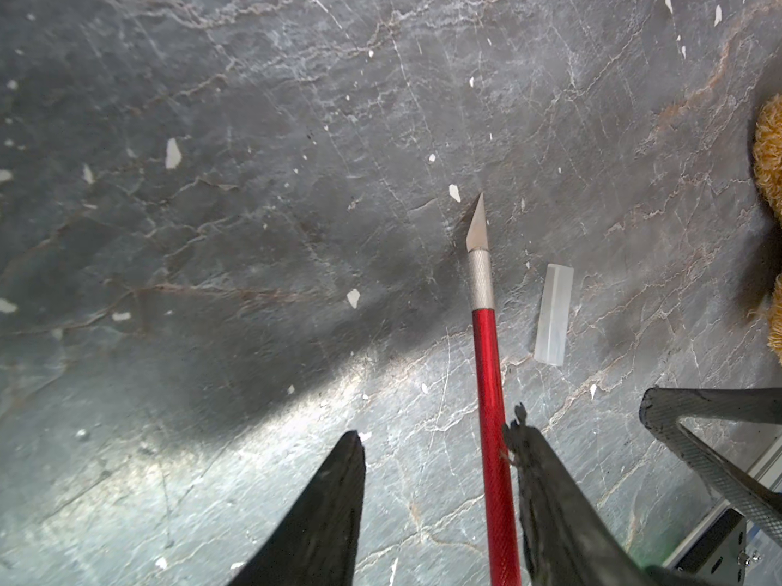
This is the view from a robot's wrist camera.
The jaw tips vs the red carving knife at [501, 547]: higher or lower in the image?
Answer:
higher
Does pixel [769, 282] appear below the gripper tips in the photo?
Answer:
no
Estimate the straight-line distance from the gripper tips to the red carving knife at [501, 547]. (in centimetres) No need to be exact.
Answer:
roughly 2 cm
